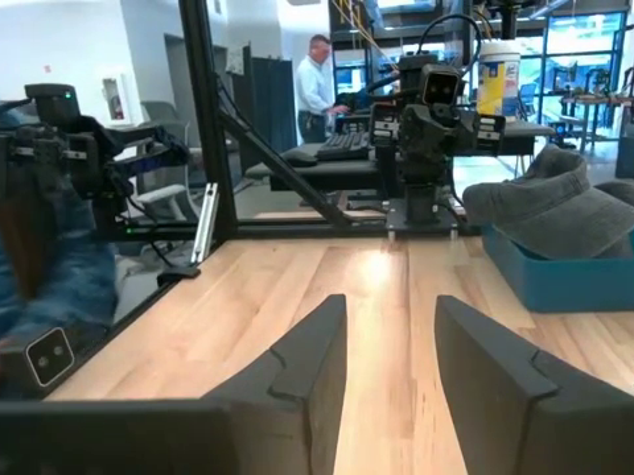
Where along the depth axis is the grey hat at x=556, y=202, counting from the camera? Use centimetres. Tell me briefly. The grey hat at x=556, y=202 sits 47.4 cm from the camera.
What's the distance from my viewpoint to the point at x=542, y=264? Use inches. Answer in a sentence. From where the picture was taken, the point at x=542, y=264 is about 17.3 in away.
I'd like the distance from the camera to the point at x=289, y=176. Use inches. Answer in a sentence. The z-distance from the camera to the point at x=289, y=176 is 31.8 in.
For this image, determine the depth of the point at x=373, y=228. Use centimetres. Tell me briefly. The depth of the point at x=373, y=228 is 77.5 cm.
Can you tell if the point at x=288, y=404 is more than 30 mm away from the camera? yes
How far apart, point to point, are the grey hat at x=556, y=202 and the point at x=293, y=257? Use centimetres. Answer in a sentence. The actual distance between the grey hat at x=556, y=202 and the point at x=293, y=257 is close to 39.9 cm.
